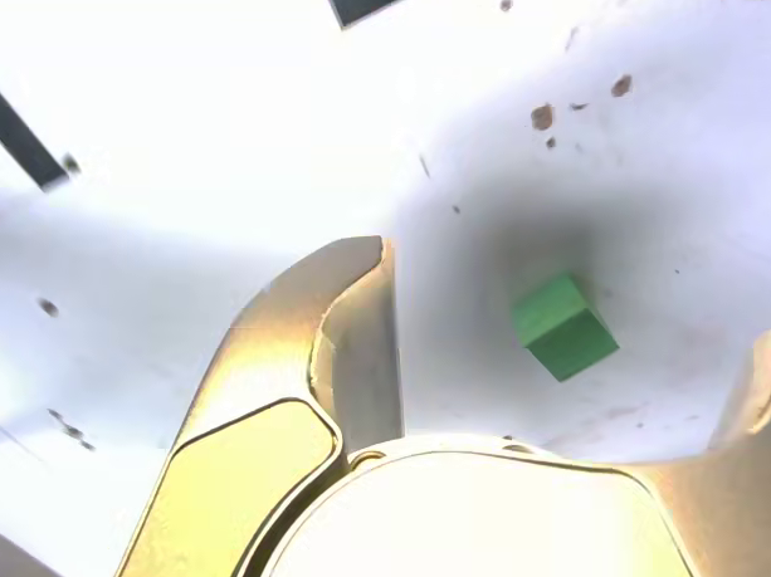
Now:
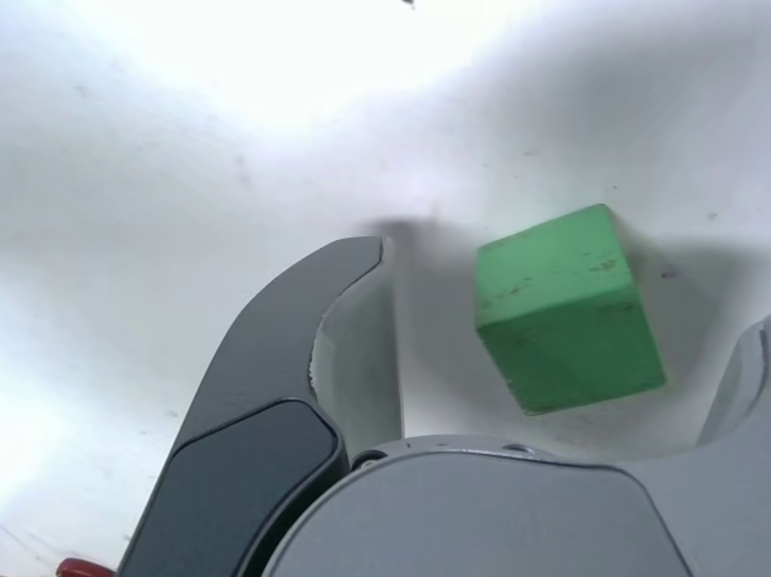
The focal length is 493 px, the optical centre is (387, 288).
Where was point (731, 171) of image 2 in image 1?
[611, 248]
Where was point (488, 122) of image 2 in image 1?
[496, 254]
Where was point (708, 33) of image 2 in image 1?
[579, 201]
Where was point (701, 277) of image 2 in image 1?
[617, 295]
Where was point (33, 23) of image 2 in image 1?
[274, 261]
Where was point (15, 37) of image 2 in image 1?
[264, 268]
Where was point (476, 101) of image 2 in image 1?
[488, 247]
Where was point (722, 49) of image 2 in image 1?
[587, 205]
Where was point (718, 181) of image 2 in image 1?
[607, 253]
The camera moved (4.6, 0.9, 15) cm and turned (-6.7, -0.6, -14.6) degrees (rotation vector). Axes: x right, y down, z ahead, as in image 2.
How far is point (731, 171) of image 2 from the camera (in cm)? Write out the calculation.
Match in image 1: (611, 248)
Lens distortion: small
With the camera's turn undone = (611, 248) rotated by (6.7, 0.6, 14.6) degrees = (630, 249)
Shift in x = 630 − 731 = -101 px
Pixels from centre = 630 − 387 = 243 px
Depth = (focal length × move right − pixels from centre × move ahead) / shift = (493 × 4.6 − 243 × 15) / (-101) = (2267.8 − 3645) / (-101) = -1377.2 / (-101) = 13.6 cm
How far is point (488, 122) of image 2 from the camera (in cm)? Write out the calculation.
Match in image 1: (496, 254)
Lens distortion: small
With the camera's turn undone = (496, 254) rotated by (6.7, 0.6, 14.6) degrees = (515, 226)
Shift in y = 226 − 122 = 104 px
Pixels from centre = 226 − 288 = -62 px
Depth = (focal length × move down − pixels from centre × move ahead) / shift = (493 × 0.9 − (-62) × 15) / 104 = (443.7 − (-930)) / 104 = 1373.7 / 104 = 13.2 cm
